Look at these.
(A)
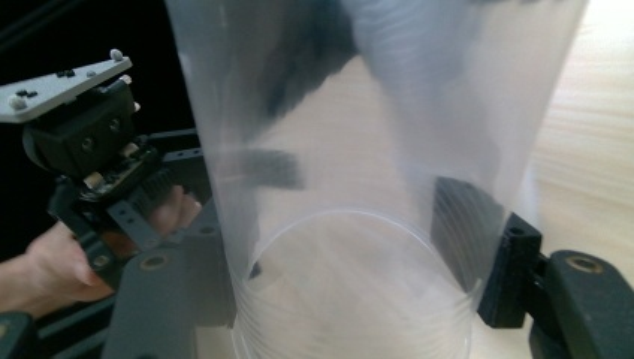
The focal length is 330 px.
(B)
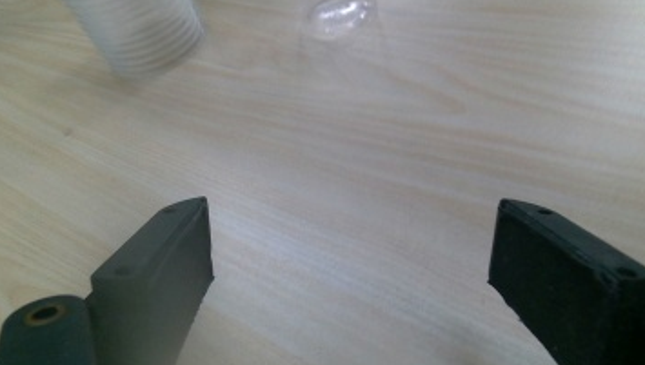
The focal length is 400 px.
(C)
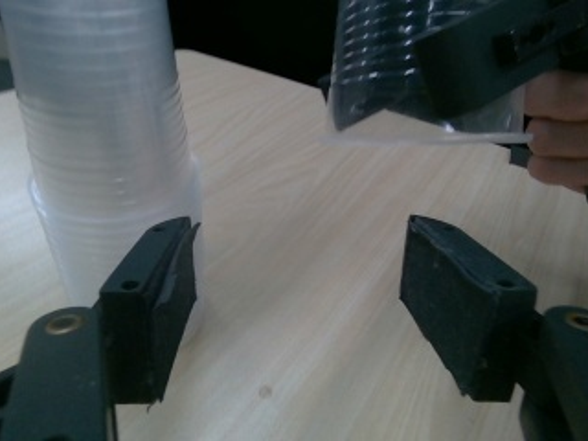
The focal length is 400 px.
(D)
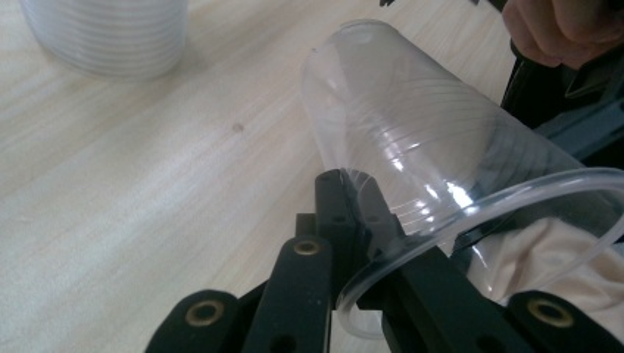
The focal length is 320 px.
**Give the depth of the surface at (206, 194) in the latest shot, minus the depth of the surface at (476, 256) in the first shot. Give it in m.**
0.082 metres

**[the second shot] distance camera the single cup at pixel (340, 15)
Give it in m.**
0.253 metres

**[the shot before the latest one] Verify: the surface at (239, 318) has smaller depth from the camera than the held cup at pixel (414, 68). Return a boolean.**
false

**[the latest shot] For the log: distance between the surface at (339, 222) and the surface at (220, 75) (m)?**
0.144 metres

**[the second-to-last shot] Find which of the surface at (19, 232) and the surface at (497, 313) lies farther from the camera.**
the surface at (19, 232)

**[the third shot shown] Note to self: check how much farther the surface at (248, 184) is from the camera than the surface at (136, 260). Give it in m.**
0.260 metres

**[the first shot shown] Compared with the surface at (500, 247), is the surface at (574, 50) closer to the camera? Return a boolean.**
false

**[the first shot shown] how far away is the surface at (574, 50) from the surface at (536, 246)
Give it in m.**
0.354 metres

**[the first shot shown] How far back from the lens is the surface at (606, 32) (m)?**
0.318 metres

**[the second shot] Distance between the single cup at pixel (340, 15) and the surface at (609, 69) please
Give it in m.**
0.149 metres

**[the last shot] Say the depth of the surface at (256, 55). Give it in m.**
0.209 metres

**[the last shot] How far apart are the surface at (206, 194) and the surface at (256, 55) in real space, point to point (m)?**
0.104 metres

